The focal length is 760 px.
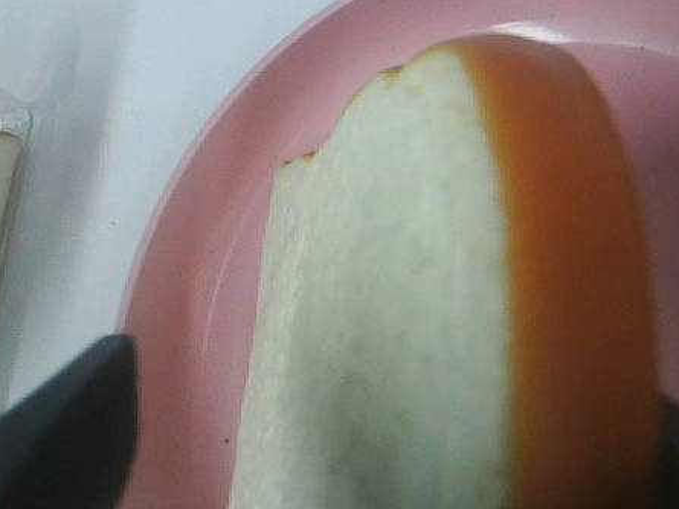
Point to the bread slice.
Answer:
(420, 340)

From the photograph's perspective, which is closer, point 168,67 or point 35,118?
point 168,67

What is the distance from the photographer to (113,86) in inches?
10.68

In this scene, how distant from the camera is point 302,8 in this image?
0.799 ft

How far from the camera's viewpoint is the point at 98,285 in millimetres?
253

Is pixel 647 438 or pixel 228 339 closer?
pixel 647 438

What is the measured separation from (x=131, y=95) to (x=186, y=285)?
0.09 metres

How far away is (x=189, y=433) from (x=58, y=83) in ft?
0.49

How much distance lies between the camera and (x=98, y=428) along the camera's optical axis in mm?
106

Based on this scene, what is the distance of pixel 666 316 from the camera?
0.568 ft

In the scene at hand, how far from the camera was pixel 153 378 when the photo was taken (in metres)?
0.21

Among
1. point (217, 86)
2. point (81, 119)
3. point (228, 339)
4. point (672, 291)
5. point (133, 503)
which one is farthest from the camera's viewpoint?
point (81, 119)

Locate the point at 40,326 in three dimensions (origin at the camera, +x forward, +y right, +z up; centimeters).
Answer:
(26.0, -10.1, -2.4)

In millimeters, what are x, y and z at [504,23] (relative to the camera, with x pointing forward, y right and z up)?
(202, 44, 62)

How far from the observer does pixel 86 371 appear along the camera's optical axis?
0.10 meters

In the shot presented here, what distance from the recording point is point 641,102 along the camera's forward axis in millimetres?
185

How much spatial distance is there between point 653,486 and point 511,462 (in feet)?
0.06
